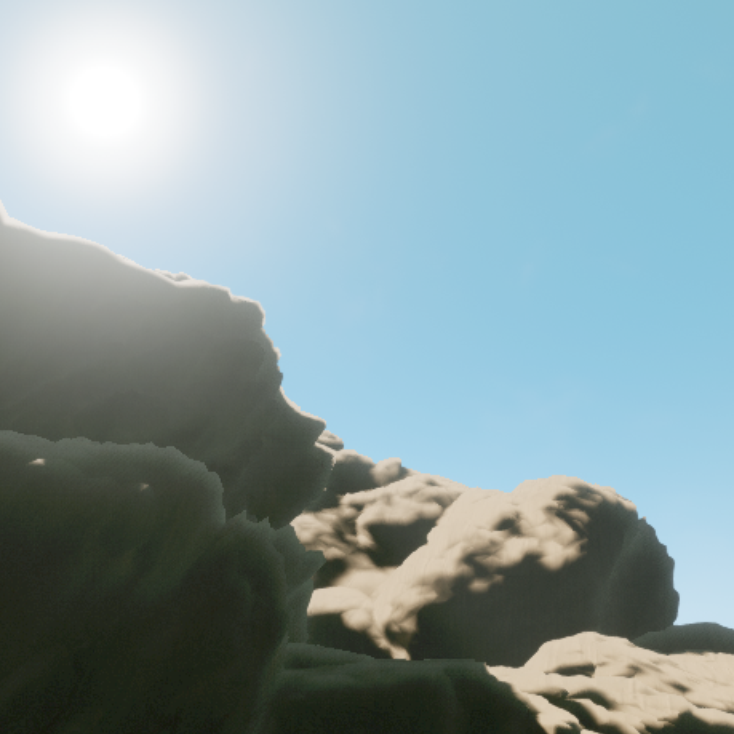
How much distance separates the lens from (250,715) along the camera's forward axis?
15078mm

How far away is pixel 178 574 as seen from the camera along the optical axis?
16.0 metres

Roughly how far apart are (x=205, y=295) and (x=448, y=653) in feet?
191

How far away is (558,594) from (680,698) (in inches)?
1856

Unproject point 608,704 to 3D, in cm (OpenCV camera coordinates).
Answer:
(1172, 1650, 2658)

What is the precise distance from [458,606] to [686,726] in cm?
4732

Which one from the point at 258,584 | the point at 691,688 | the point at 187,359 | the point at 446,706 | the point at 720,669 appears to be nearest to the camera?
the point at 258,584

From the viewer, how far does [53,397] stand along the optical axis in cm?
2849

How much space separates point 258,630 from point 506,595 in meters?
64.3

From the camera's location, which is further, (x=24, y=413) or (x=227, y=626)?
(x=24, y=413)

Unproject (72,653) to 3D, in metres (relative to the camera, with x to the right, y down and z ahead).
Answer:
(-7.86, 7.59, 13.55)

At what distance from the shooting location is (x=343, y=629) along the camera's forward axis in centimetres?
7144

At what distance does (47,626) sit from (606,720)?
2389 centimetres

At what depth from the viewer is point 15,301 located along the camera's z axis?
30767 mm

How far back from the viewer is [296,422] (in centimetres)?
5102

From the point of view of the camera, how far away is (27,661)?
41.2ft

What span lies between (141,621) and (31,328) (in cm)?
2300

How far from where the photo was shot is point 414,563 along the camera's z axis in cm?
7894

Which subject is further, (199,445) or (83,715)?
(199,445)

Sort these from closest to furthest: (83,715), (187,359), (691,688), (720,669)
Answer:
(83,715) → (187,359) → (691,688) → (720,669)

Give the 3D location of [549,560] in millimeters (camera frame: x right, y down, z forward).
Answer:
(24926, 26681, 73663)

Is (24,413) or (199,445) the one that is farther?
(199,445)

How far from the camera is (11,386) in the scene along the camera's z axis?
2859 centimetres
